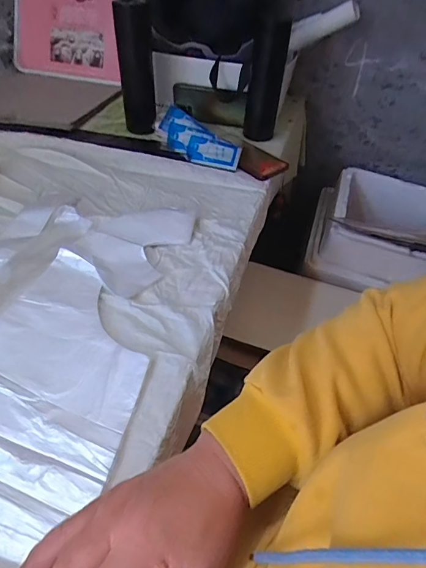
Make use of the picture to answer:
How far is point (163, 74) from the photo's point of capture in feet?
2.54

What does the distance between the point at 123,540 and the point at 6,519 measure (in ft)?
0.47

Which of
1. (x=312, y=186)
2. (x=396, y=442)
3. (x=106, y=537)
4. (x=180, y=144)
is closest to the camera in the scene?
(x=396, y=442)

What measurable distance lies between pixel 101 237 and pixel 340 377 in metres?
0.39

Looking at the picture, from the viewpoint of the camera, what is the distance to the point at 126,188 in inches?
26.53

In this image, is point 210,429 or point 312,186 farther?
point 312,186

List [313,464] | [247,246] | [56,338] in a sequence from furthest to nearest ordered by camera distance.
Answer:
[247,246] > [56,338] > [313,464]

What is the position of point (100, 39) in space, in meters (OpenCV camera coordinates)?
(-0.256, -0.554, 0.932)

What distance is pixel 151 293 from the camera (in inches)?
20.13

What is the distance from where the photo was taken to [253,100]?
0.78 meters

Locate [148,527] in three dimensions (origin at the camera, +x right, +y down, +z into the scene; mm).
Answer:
(-40, 153, 258)

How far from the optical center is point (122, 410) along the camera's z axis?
40.3 cm

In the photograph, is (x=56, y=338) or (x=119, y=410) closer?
(x=119, y=410)

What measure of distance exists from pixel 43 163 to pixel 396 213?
2.633ft

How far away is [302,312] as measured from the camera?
2.777 ft

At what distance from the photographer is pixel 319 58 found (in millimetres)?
762

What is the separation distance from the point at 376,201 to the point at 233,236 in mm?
556

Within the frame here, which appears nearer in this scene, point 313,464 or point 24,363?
point 313,464

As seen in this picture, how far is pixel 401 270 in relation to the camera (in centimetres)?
83.1

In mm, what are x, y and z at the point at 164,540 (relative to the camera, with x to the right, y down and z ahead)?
(-30, 159, 256)

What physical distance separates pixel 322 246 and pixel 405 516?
0.73 m

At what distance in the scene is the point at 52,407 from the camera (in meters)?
0.40

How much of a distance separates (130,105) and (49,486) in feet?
2.17
